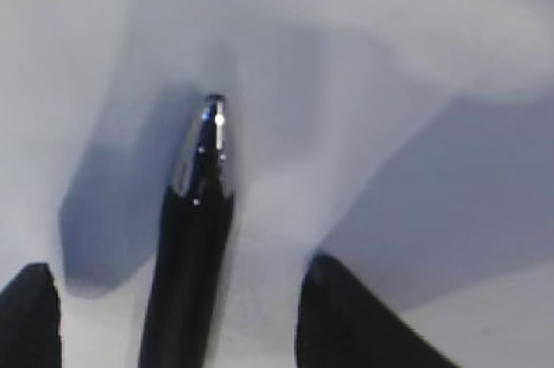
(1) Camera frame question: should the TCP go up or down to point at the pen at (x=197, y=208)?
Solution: up
